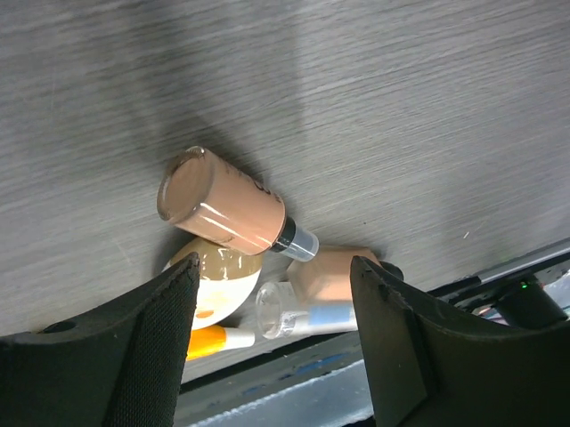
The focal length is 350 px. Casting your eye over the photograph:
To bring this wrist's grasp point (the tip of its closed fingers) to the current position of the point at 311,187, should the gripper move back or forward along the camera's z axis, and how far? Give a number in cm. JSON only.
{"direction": "forward", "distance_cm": 5.8}

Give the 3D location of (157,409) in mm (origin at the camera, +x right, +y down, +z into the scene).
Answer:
(-35, 53, 94)

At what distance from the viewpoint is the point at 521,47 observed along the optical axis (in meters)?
0.184

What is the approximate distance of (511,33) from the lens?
6.90 inches

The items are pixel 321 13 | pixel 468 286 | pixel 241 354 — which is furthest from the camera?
pixel 468 286

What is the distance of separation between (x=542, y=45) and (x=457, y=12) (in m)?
0.069

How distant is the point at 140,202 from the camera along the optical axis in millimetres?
174

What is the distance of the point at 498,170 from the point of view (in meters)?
0.262

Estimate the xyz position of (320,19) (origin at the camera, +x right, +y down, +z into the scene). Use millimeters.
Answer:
(14, -79, 139)

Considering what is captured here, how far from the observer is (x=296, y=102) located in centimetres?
16.3

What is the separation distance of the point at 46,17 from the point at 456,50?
6.80 inches

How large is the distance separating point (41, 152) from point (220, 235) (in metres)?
0.080

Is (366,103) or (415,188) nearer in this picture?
(366,103)

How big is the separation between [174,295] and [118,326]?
0.117 feet

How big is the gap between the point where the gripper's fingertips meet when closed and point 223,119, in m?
0.067

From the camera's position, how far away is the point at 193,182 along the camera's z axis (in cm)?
14.8

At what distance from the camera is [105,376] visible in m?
0.066

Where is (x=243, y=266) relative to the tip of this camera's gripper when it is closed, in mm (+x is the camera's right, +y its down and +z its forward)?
(-21, 12, 56)

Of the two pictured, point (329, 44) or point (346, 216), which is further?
point (346, 216)

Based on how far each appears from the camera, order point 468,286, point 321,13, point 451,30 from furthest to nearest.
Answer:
point 468,286 > point 451,30 > point 321,13

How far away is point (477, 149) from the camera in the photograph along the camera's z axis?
235mm

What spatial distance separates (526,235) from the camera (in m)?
0.375

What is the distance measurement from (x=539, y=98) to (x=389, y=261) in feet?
0.534

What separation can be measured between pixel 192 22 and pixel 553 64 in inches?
8.06

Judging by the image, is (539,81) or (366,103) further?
(539,81)

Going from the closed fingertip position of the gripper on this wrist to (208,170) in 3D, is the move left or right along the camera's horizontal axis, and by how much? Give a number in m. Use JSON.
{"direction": "left", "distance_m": 0.029}

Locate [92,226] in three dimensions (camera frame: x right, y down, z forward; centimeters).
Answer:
(-9.7, 0.5, 17.5)
